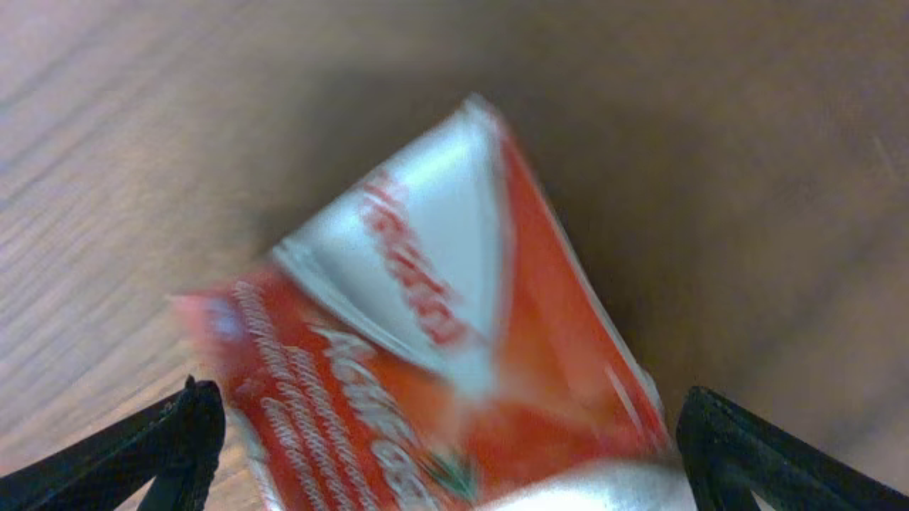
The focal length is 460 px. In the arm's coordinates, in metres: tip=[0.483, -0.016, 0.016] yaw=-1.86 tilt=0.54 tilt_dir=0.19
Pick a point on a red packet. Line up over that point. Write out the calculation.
Red packet: at (431, 376)
Where the gripper would land: (449, 422)
Offset right in the picture ≈ -0.001 m
Offset up in the picture ≈ 0.012 m
Picture right, in the arm's axes = (cos(yaw), sin(yaw)) = (cos(-1.86), sin(-1.86)) = (-0.285, -0.958)
Picture up, in the arm's axes = (-sin(yaw), cos(yaw)) = (0.958, -0.285)
Move = offset right × picture right + offset up × picture up = -0.001 × (-0.285, -0.958) + 0.012 × (0.958, -0.285) = (0.012, -0.002) m
Target = tip + move = (0.483, -0.016) + (0.012, -0.002) = (0.495, -0.018) m
Distance to move = √(0.012² + (-0.002)²) = 0.012 m
Lined up already (within 0.02 m)? 0.012 < 0.02, so yes
